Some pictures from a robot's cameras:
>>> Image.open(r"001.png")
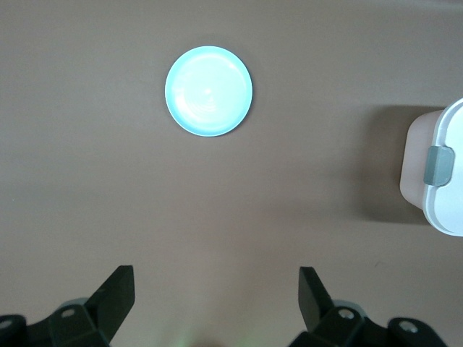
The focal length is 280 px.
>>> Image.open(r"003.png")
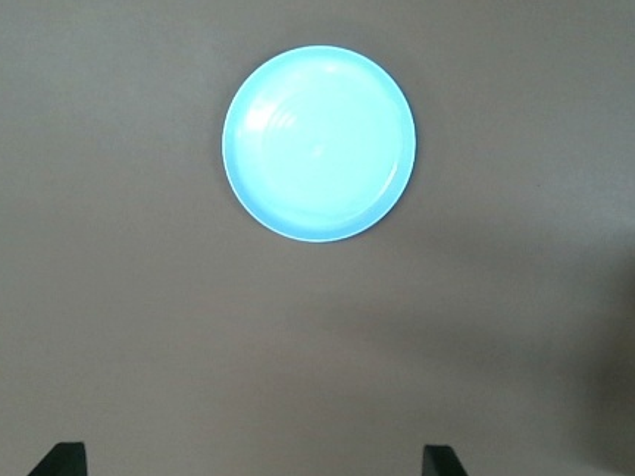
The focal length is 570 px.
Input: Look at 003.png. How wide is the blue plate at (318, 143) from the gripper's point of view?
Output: Maybe 18.8 cm.
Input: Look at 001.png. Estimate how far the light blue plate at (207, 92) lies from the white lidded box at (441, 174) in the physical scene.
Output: Roughly 45.8 cm.
